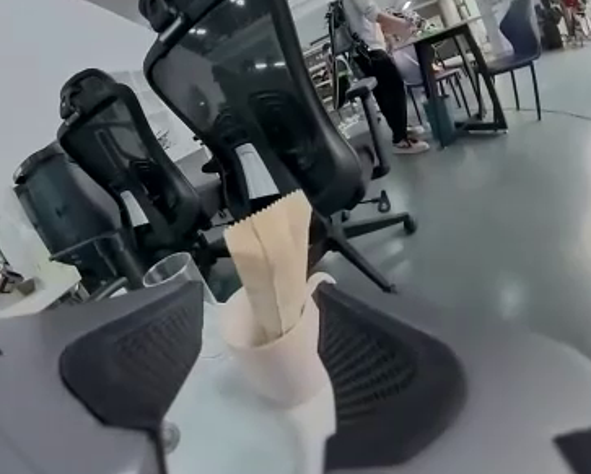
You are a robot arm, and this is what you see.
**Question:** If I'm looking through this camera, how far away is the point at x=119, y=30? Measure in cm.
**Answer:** Roughly 197.8 centimetres

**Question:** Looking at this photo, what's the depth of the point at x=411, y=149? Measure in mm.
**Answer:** Roughly 1686 millimetres

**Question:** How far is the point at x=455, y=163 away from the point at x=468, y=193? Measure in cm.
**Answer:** Roughly 35.8 centimetres

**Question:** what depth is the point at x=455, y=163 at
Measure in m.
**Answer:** Roughly 1.340 metres

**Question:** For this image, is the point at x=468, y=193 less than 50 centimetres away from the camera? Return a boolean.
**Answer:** False

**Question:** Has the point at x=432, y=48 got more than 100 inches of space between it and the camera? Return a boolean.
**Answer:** False

